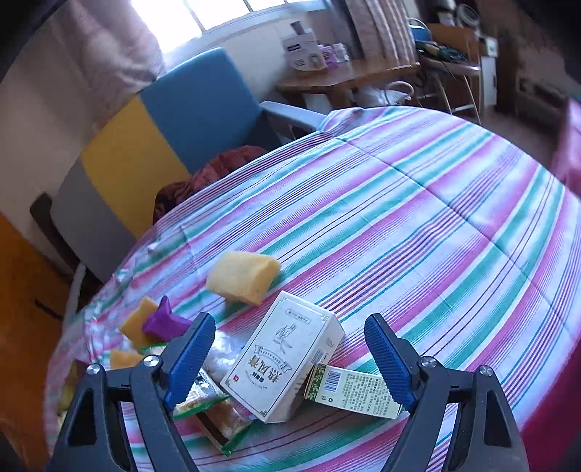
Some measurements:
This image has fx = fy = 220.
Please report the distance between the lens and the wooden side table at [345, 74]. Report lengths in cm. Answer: around 62.4 cm
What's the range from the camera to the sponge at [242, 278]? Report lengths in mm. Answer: around 229 mm
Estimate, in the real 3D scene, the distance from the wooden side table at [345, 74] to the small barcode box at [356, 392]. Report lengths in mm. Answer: around 934 mm
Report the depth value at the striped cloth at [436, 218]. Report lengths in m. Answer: around 0.216 m
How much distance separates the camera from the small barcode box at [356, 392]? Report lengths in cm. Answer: around 12.9 cm
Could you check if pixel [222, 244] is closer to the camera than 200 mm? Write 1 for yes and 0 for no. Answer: 0
